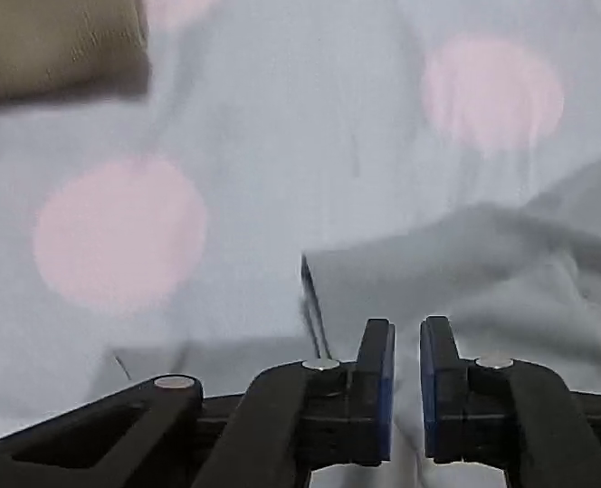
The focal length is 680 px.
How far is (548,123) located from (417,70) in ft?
0.225

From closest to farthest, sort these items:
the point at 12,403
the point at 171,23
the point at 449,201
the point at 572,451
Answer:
the point at 572,451, the point at 12,403, the point at 449,201, the point at 171,23

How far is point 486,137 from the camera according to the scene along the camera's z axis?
29.3 cm

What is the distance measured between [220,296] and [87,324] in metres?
0.053

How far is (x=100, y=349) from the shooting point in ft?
0.796

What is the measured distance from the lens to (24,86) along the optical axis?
0.282 metres

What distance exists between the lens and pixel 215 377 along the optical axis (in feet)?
0.783

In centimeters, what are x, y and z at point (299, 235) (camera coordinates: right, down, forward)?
(-0.1, -0.3, 26.8)

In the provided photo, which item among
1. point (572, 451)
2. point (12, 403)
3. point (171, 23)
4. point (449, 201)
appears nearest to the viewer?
point (572, 451)

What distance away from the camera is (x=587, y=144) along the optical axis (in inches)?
11.33

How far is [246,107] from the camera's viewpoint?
29.8cm

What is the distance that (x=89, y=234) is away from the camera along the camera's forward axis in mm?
265

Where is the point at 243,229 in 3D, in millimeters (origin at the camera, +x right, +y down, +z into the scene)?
(-23, -6, 269)

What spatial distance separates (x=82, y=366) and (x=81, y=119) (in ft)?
0.378

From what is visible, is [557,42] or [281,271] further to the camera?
[557,42]

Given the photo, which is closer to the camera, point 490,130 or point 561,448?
point 561,448

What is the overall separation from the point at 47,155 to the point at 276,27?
13.0cm

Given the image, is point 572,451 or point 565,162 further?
point 565,162

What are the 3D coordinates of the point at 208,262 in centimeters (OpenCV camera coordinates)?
(-3.6, 0.7, 26.1)

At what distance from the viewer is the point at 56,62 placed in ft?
0.907

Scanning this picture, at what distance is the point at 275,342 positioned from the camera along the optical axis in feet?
0.807

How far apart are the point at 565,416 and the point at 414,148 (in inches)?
8.52

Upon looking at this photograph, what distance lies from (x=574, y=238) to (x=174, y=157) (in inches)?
6.60
